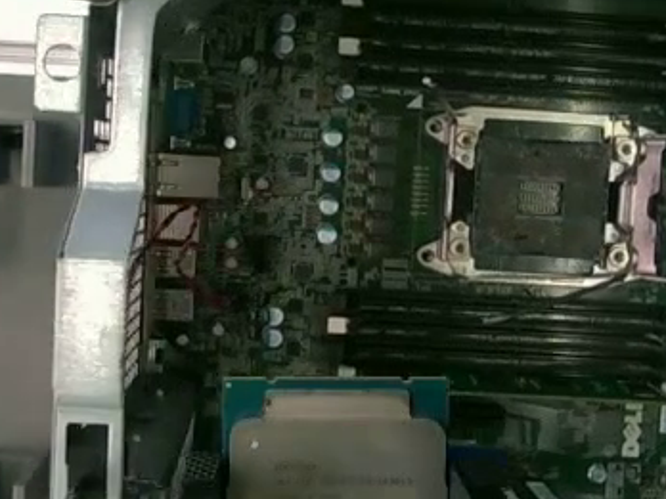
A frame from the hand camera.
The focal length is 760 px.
Distance of point <44, 398> from the lens (centimeters)?
34.1 cm
Estimate the camera's range to point <351, 151>. In centimeters, please.
32.8 cm
Is point <492, 43> more distant from the camera than 50 cm? Yes or no?
no
Point <349, 245> — depth (centimeters)?
33.3 cm
Where along the depth axis is point <316, 283>, counting from the camera (centimeters)?
33.4 cm
What's the camera's distance to point <358, 373> (centimeters)?
33.4 cm
